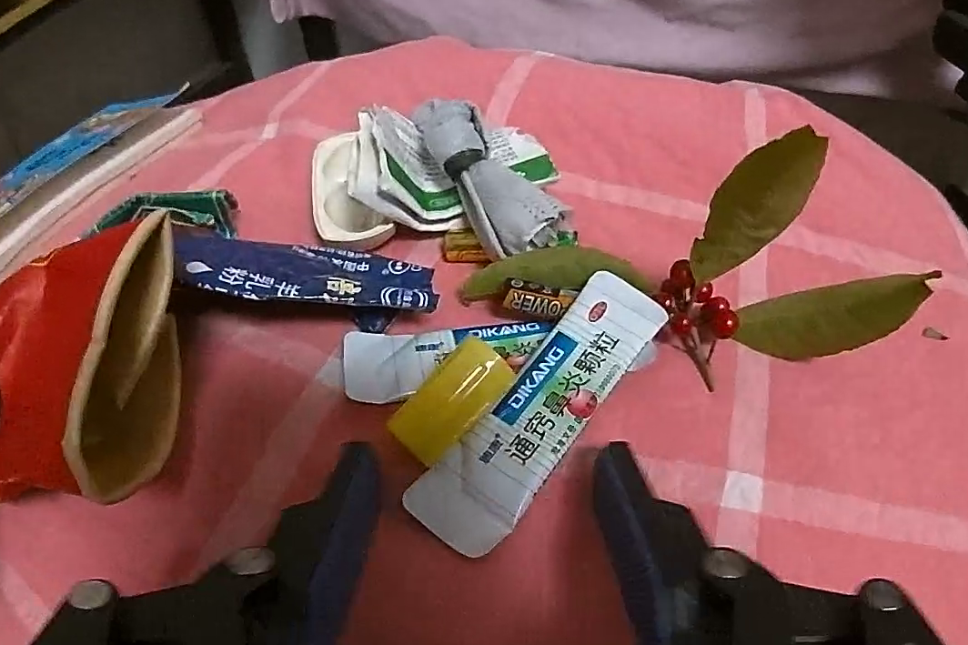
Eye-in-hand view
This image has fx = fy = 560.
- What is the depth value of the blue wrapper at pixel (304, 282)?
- 14.0 cm
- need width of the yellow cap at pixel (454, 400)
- 1.5 cm
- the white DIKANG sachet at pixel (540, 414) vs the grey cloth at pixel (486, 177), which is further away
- the grey cloth
